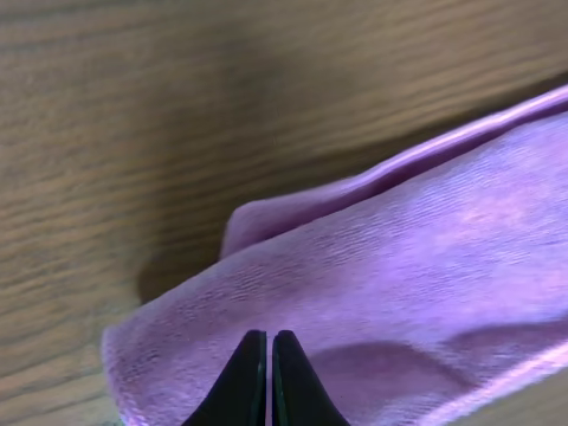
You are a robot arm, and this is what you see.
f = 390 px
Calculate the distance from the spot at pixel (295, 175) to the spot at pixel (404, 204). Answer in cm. About 5 cm apart.
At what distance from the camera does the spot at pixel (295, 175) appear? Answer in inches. 6 in from the camera.
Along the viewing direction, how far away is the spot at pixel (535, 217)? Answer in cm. 17 cm.
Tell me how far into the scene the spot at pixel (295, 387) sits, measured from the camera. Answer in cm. Roughly 6 cm from the viewpoint.
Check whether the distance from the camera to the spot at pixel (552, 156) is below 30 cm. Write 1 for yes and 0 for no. 1
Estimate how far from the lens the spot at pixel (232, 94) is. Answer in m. Estimated at 0.17 m.
